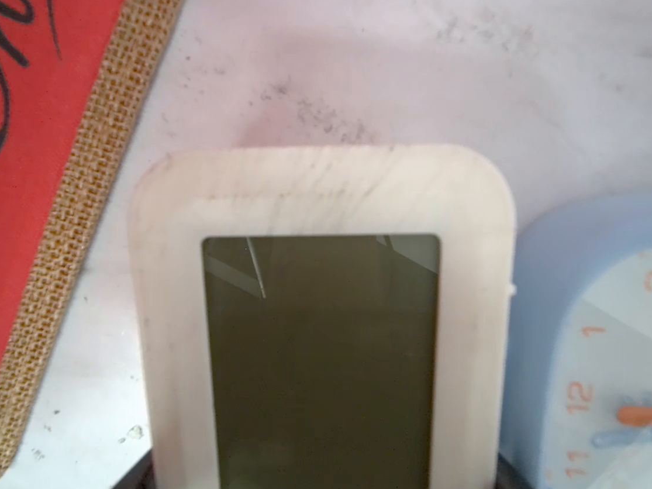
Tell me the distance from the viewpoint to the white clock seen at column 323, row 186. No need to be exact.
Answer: It's about 7 cm away.
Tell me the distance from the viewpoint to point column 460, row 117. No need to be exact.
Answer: It's about 11 cm away.
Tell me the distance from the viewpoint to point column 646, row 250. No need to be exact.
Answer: It's about 9 cm away.
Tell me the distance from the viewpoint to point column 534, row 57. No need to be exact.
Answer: It's about 11 cm away.
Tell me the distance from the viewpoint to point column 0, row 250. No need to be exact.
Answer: It's about 11 cm away.
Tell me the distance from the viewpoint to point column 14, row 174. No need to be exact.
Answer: It's about 11 cm away.
